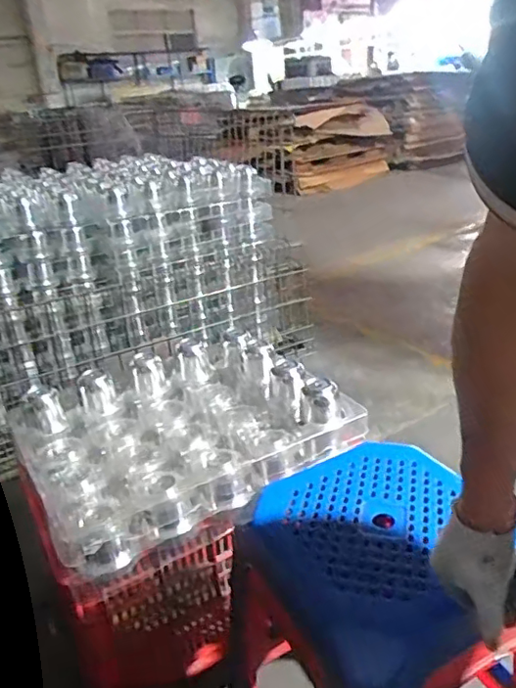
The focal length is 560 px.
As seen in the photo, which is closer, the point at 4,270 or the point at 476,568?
the point at 476,568

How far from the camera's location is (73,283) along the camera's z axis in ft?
4.822

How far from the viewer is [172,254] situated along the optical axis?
5.186ft

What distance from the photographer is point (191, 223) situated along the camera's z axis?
5.212 feet

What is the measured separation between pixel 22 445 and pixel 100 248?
2.164 ft

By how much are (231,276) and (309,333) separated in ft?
1.228

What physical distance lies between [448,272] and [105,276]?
1.732 m

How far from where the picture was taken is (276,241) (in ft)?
5.716

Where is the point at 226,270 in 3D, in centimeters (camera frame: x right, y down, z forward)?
(-9.4, -22.0, 167.5)

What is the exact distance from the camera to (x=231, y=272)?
5.543 ft

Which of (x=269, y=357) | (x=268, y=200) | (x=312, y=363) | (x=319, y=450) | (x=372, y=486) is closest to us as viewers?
(x=372, y=486)

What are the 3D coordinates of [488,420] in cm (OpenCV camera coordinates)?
(17.8, 5.9, 43.2)

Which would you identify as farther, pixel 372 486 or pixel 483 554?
pixel 372 486

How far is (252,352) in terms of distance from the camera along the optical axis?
113.9 centimetres

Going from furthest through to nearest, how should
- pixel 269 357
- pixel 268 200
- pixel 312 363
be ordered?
pixel 312 363 > pixel 268 200 > pixel 269 357

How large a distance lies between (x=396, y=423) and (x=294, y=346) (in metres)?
0.435

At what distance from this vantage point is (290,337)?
1.882m

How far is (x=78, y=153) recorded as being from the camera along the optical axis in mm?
2218

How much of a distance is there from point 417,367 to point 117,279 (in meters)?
1.033

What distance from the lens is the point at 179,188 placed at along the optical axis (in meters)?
1.550

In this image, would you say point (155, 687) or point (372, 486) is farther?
point (155, 687)

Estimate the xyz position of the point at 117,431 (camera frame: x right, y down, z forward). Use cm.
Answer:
(-25.6, 15.9, 102.9)

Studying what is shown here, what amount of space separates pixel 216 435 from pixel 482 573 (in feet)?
1.991
